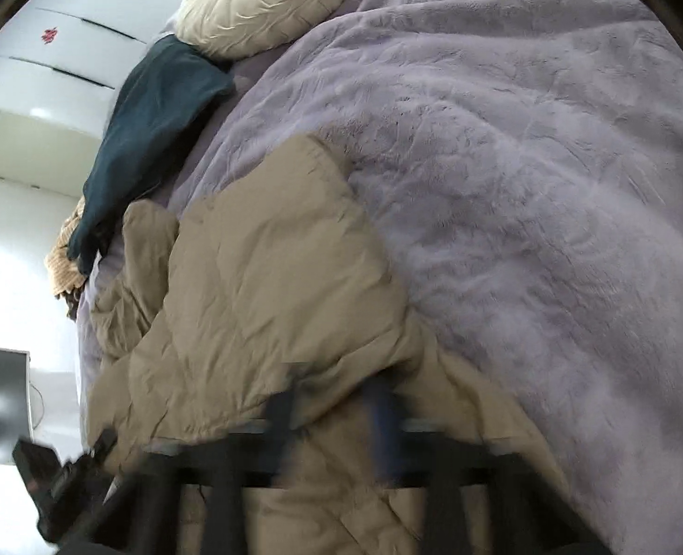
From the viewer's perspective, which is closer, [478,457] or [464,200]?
[478,457]

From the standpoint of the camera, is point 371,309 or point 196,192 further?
point 196,192

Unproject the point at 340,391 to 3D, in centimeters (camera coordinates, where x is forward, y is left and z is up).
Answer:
(12.5, 0.0, -5.3)

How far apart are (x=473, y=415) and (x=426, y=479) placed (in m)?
0.068

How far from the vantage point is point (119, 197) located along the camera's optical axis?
339 mm

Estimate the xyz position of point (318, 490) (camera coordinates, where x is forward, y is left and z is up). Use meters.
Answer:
(0.136, 0.013, -0.127)

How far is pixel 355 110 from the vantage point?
0.635 feet

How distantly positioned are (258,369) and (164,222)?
211 mm

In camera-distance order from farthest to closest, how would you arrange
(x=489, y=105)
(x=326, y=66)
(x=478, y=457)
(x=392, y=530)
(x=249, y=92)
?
(x=249, y=92)
(x=326, y=66)
(x=489, y=105)
(x=392, y=530)
(x=478, y=457)

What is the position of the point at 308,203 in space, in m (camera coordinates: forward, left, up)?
(0.158, 0.019, 0.042)

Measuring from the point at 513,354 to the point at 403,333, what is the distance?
0.059m

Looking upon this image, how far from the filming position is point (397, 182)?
0.170m

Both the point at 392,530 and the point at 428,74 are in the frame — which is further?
the point at 428,74

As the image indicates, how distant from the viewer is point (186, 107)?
1.021ft

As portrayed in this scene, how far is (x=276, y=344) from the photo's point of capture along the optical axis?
14.2 cm

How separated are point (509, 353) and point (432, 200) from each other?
0.093m

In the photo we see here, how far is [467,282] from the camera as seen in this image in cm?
13.9

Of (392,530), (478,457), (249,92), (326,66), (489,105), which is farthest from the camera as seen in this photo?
(249,92)

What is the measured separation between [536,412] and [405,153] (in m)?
0.164

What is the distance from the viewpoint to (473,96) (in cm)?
14.6

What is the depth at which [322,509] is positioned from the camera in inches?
5.26

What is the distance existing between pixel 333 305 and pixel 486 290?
78 millimetres

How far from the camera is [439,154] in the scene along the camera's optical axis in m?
0.152
